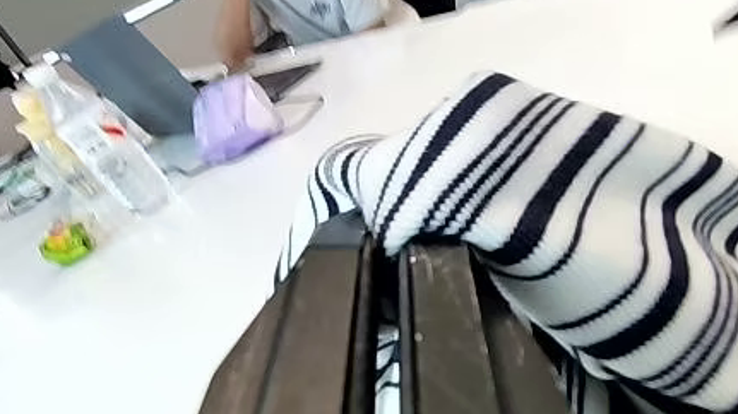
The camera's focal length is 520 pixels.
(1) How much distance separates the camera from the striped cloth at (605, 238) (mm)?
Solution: Maybe 85 millimeters.
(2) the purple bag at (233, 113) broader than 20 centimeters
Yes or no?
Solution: no
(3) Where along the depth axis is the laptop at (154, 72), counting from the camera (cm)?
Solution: It's about 83.1 centimeters away.
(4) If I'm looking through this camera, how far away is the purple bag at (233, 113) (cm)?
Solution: It's about 71.9 centimeters away.
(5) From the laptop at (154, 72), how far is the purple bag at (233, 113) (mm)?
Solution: My estimate is 214 millimeters.
